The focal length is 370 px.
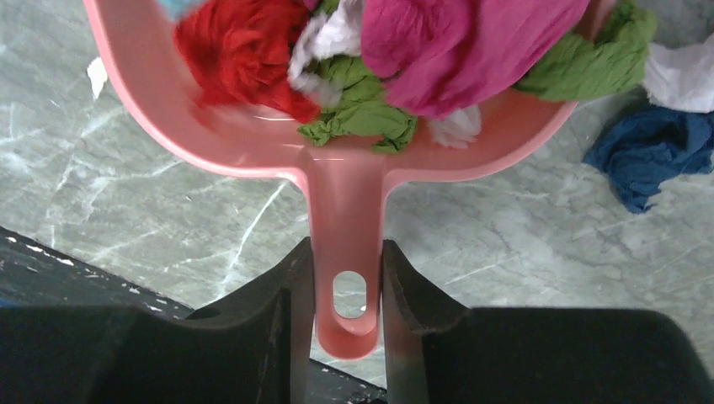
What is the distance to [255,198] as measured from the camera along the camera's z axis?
17.2 cm

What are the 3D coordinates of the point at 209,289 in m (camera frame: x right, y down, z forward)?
(-0.091, 0.052, 0.214)

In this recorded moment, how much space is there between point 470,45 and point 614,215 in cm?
14.6

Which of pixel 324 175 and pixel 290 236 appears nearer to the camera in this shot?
pixel 324 175

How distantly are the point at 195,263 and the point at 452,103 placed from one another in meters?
0.169

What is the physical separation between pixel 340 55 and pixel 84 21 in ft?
0.307

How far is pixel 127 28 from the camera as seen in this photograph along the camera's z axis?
0.348ft

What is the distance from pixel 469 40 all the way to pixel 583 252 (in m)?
0.162

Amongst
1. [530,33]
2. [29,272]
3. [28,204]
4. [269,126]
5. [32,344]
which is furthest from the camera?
[29,272]

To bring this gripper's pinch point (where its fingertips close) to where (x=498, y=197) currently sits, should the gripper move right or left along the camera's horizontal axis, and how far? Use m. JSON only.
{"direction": "right", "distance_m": 0.070}

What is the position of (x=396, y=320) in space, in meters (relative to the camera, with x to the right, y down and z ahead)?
(0.007, 0.025, 0.077)

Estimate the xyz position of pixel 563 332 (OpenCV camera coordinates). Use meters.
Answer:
(0.018, 0.012, 0.032)

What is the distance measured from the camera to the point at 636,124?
0.141m

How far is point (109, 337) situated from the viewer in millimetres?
32

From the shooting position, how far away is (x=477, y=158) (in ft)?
0.378

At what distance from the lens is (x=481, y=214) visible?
179 mm

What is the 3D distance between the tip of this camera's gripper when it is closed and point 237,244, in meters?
0.073

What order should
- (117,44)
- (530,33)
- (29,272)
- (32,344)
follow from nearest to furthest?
(32,344), (530,33), (117,44), (29,272)

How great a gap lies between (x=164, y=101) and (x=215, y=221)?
78mm

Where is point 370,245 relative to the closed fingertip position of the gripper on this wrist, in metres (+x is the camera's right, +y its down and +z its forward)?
(0.008, -0.003, -0.020)

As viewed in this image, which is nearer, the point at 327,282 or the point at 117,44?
the point at 117,44

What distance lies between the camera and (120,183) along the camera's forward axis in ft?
0.546

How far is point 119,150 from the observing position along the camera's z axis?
156mm

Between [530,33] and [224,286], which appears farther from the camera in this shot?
[224,286]

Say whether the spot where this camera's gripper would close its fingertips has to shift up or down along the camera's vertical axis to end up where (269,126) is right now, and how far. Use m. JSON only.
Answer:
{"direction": "up", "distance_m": 0.046}

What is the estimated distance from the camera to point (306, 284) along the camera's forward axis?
0.371 ft

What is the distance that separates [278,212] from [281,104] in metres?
0.075
